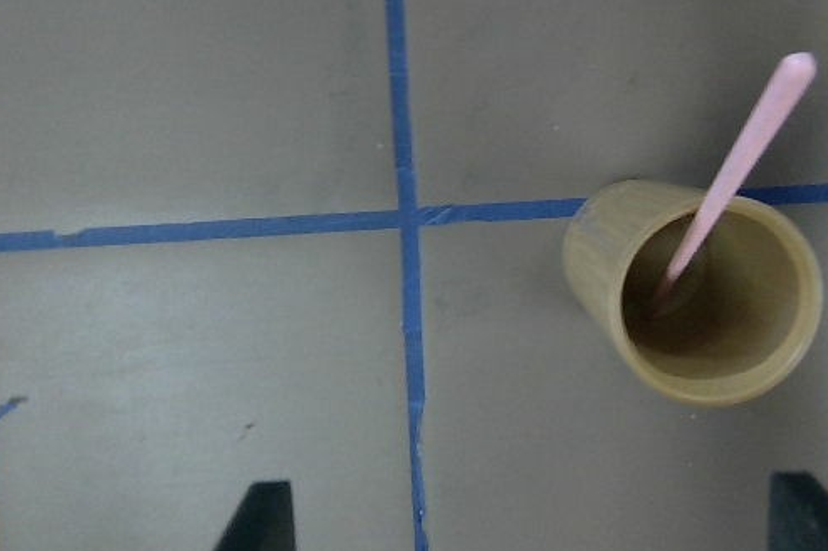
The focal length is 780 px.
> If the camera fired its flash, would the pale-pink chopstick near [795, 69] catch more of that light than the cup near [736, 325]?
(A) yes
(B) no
A
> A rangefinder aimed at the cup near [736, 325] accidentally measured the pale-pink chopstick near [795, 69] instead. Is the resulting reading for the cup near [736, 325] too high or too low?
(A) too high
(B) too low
B
